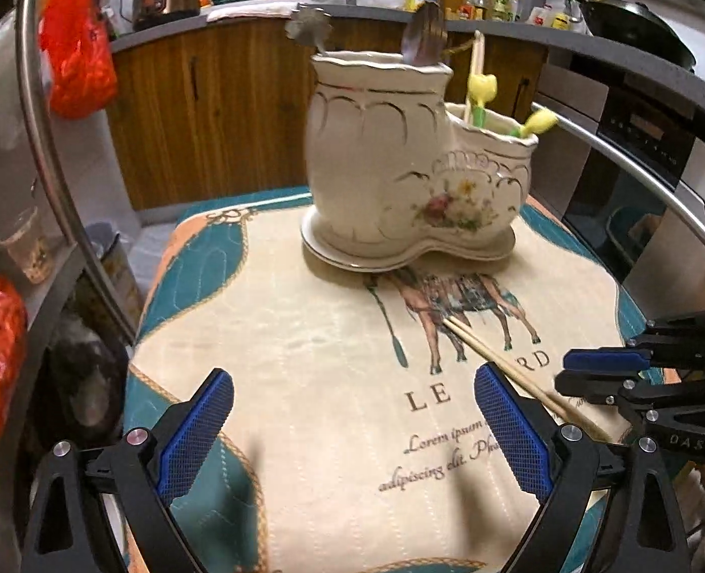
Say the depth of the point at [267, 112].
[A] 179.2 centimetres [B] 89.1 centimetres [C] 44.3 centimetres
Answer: B
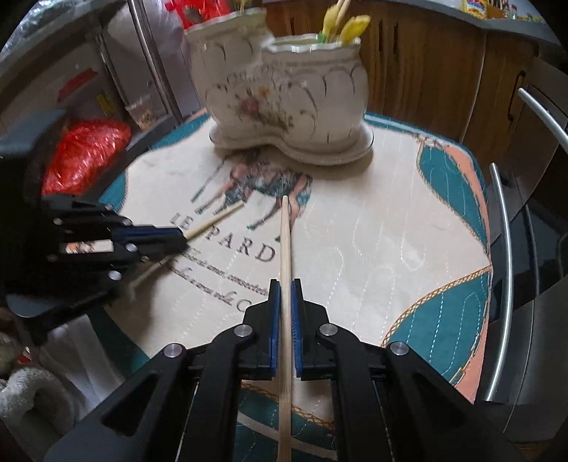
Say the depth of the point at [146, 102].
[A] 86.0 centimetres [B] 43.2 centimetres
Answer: B
